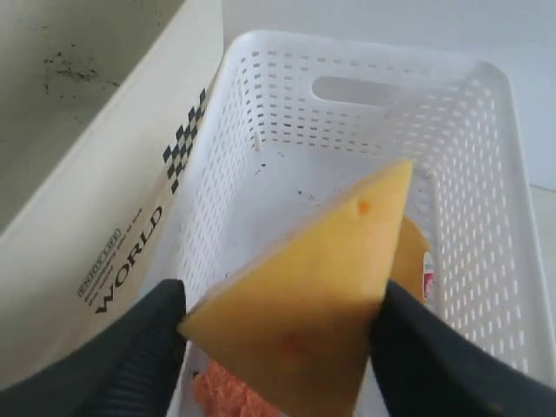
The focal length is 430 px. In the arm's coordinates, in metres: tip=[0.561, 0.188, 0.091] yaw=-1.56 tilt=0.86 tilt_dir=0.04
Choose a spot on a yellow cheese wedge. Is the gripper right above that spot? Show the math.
Yellow cheese wedge: at (313, 294)
Spot straight below the gripper: (282, 311)
Error right in the image: about 0.007 m
Error up in the image: about 0.000 m
Image right, in the arm's axes = (cos(yaw), sin(yaw)) = (cos(-1.56), sin(-1.56)) = (0.011, -1.000)
Image up, in the arm's axes = (-sin(yaw), cos(yaw)) = (1.000, 0.011)
Move = error right * image right + error up * image up = 0.007 * (0.011, -1.000) + 0.000 * (1.000, 0.011) = (0.000, -0.007) m
Goal = tip + move = (0.561, 0.188) + (0.000, -0.007) = (0.561, 0.181) m
Distance to move = sqrt(0.000^2 + (-0.007)^2) = 0.007 m
Lined up (within 0.02 m)? 0.007 < 0.02, so yes
